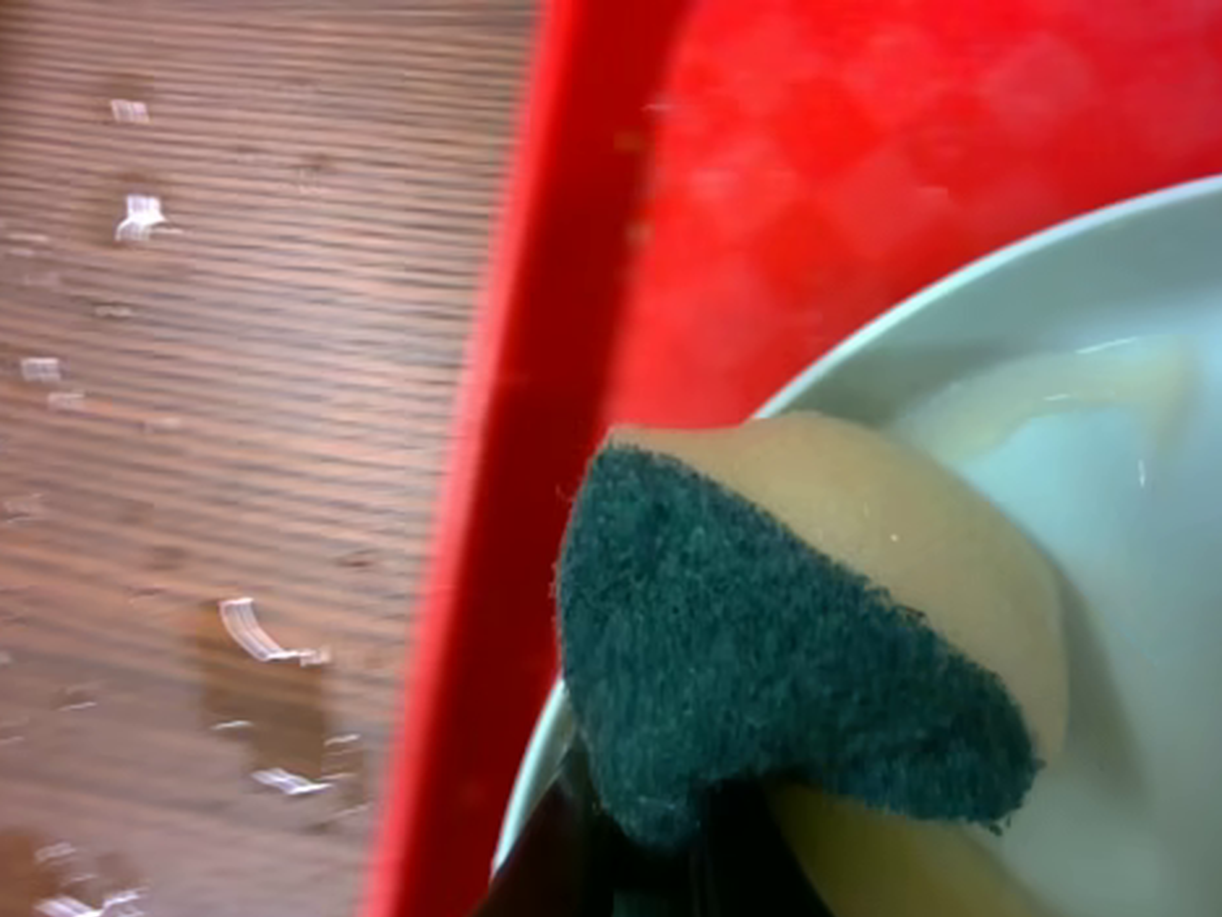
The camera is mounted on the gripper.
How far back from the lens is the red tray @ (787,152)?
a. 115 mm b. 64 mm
a

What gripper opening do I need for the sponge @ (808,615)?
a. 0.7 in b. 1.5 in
b

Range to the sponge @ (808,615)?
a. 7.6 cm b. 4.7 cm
a

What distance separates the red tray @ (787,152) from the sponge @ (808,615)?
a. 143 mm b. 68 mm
b

